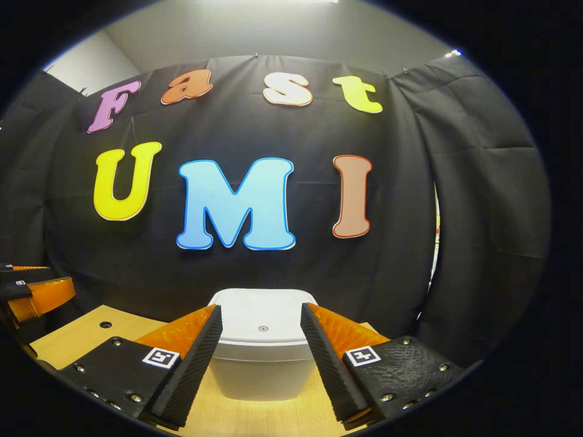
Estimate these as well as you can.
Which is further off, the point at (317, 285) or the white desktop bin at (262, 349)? the point at (317, 285)
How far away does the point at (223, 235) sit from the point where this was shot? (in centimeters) 50.9 cm
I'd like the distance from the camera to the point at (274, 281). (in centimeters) 55.4 cm
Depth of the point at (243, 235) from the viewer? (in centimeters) 52.1 cm
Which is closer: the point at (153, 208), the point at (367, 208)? the point at (153, 208)
